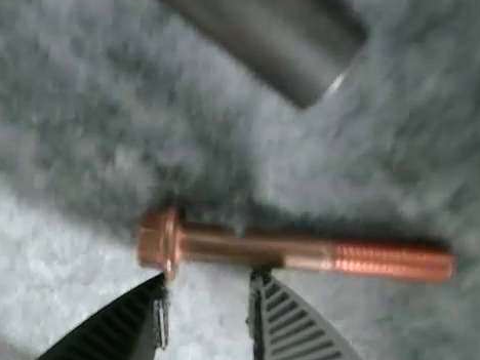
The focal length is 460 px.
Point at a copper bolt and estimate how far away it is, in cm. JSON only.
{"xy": [282, 253], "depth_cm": 11.8}
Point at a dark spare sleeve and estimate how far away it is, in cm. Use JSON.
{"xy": [262, 22], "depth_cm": 7.8}
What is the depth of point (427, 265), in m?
0.110
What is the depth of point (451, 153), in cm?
9.7
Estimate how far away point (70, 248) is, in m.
0.141
